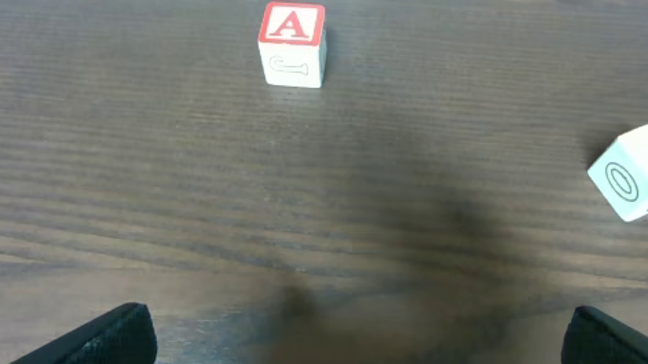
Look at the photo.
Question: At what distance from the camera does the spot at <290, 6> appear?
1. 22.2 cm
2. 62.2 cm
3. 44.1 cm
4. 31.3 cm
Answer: 1

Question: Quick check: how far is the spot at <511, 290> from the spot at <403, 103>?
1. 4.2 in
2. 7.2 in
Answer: 1

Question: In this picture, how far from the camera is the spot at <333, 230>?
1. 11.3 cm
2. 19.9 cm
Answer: 2

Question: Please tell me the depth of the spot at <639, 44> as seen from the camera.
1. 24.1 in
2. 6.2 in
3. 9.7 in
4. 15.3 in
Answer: 3

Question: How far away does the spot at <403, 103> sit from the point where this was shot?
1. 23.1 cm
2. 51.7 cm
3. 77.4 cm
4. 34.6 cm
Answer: 1

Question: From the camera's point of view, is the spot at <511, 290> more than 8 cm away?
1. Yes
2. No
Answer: 1

